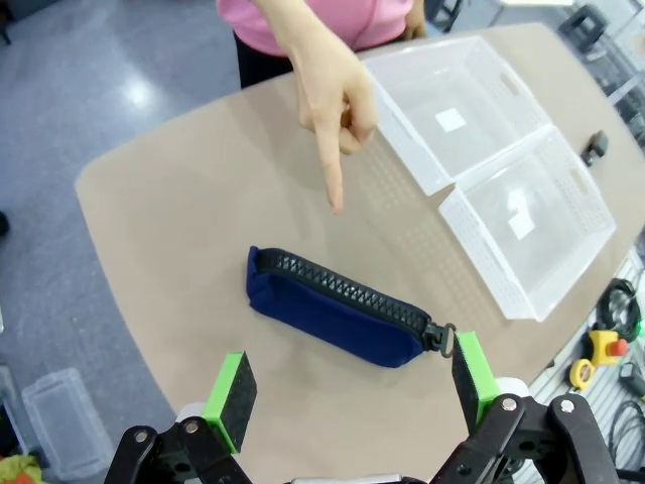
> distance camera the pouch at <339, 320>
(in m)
0.415
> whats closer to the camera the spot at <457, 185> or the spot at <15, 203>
spot at <457, 185>
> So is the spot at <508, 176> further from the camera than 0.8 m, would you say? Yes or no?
no
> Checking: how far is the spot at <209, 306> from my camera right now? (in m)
0.409
